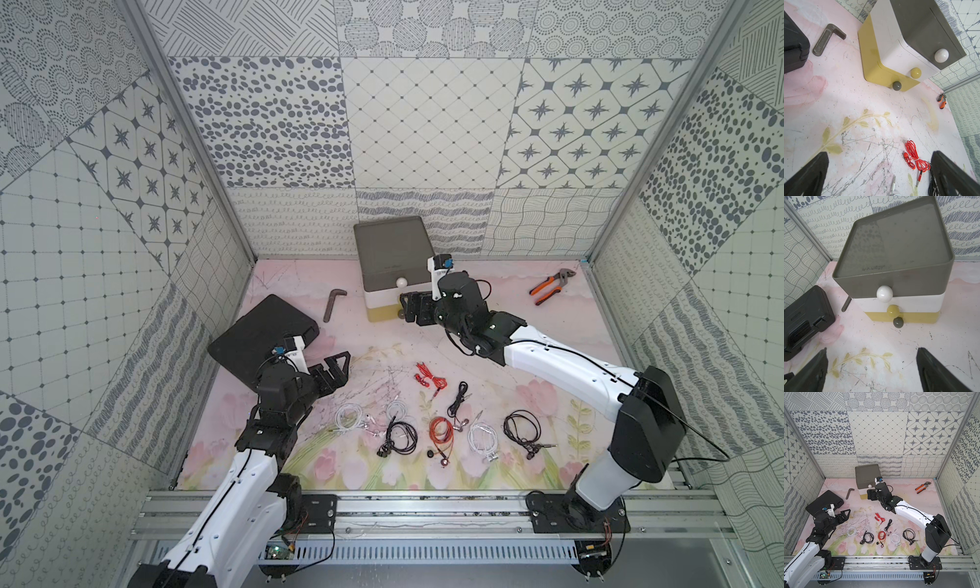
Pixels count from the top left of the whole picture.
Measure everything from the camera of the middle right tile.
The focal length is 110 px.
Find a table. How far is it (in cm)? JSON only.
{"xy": [979, 314], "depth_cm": 27.8}
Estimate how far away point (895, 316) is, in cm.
24.3
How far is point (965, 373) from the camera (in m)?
0.235
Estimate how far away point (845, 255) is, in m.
0.248
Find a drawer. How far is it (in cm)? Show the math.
Pixel: (894, 277)
Endpoints: (833, 277), (949, 240)
Apparent span = sqrt((949 - 833)^2 + (277 - 240)^2) = 122 px
Real span: about 20.0 cm
Depth = focal length * real span / apparent span = 110 * 20.0 / 122 = 18.0 cm
